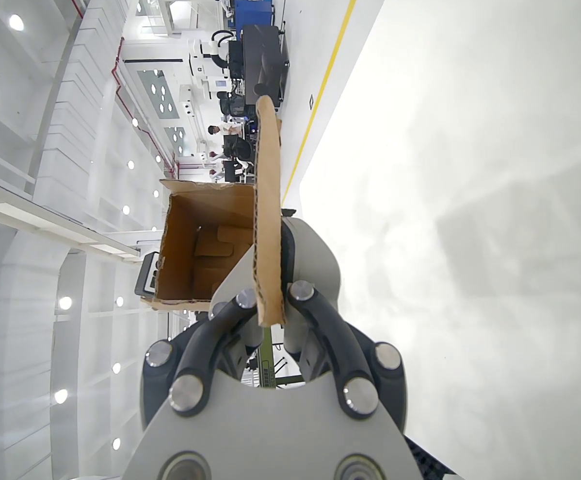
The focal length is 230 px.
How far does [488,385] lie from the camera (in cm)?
21.0

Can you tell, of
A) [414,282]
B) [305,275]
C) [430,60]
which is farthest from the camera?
[414,282]

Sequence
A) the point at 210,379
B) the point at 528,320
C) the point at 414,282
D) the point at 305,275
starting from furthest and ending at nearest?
the point at 414,282, the point at 528,320, the point at 305,275, the point at 210,379

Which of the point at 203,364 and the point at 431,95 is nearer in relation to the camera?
the point at 203,364

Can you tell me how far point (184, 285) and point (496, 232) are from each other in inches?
10.55

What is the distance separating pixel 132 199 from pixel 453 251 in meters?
6.732

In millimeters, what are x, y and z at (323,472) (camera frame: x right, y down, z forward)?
(7, 47, 45)

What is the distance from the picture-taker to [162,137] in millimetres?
6421

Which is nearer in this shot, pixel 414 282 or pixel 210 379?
pixel 210 379

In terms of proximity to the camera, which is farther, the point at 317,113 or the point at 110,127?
the point at 110,127

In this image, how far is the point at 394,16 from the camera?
276 mm

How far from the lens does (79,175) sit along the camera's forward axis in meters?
3.864

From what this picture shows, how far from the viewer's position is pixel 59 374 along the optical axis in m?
3.428

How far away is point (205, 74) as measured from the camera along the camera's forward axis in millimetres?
2797

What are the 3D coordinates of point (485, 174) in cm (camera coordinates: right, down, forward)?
(17.4, -5.8, 19.8)

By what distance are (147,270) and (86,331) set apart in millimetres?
5225

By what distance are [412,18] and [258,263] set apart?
1.151 feet

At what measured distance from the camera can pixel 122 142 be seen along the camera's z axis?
502.5 centimetres

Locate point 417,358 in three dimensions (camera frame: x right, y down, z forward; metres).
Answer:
(0.171, 0.161, 0.307)

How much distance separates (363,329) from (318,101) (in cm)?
211.2

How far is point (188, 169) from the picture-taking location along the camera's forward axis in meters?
6.751

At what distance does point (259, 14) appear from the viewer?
9.571 feet

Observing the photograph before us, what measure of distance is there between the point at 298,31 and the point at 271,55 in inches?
16.99
